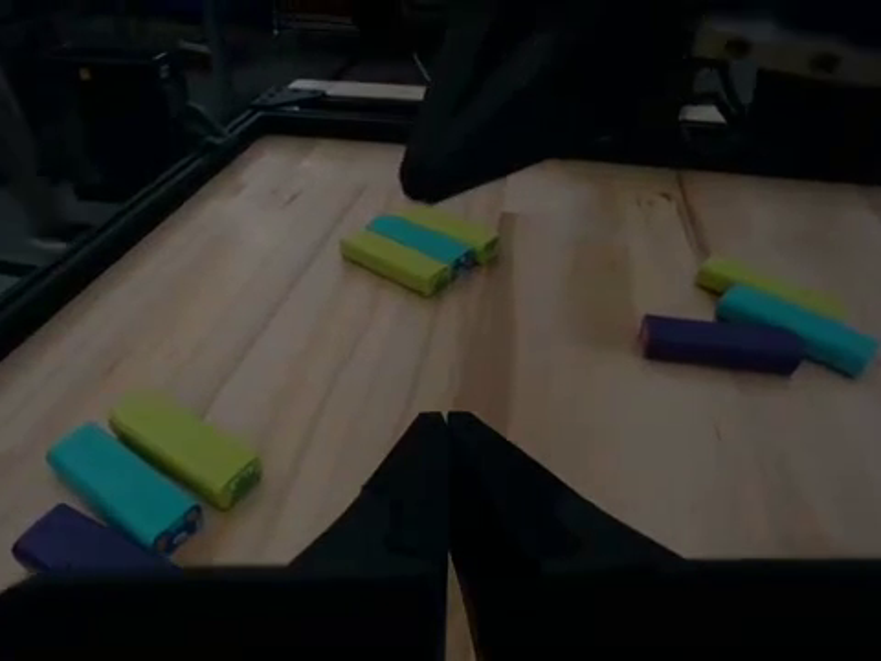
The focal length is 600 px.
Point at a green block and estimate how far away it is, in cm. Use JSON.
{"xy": [839, 347], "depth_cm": 30.6}
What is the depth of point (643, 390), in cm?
30.3
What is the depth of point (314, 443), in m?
0.277
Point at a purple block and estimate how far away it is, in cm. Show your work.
Location: (680, 340)
Edges: (639, 335), (803, 353)
Size in the image = √((803 − 639)² + (353 − 335)²) = 165 px
True size ≈ 8.1 cm
Distance from the camera = focal length × true size / size in the image = 600 × 8.1 / 165 = 29.5 cm
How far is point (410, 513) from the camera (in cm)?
6.7
